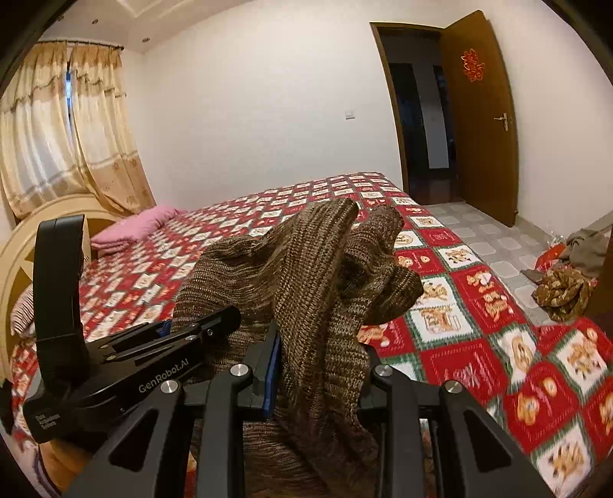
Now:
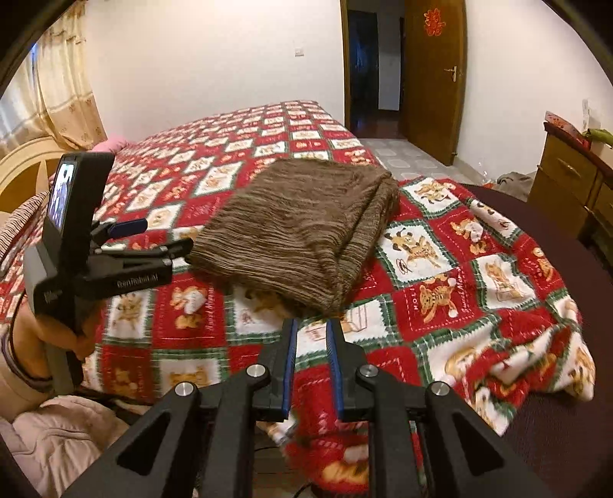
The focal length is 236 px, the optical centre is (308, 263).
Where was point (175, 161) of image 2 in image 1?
hidden
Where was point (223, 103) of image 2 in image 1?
[276, 173]
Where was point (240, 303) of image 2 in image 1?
out of view
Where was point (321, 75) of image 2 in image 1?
[375, 139]
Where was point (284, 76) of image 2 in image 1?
[337, 141]
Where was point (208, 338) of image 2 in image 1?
out of view
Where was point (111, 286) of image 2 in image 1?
moved
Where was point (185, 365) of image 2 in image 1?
out of view
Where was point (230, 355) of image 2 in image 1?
out of view
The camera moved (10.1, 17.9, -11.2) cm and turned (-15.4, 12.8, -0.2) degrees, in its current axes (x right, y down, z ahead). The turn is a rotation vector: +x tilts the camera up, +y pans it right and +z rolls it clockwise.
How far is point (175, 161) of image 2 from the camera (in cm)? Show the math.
Same point in image 1: hidden, so can't triangulate
Depth by eye ≈ 58.6 cm
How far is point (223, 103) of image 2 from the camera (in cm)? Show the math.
Same point in image 1: (276, 173)
Lens distortion: too large to triangulate
Depth by eye ≈ 180.6 cm
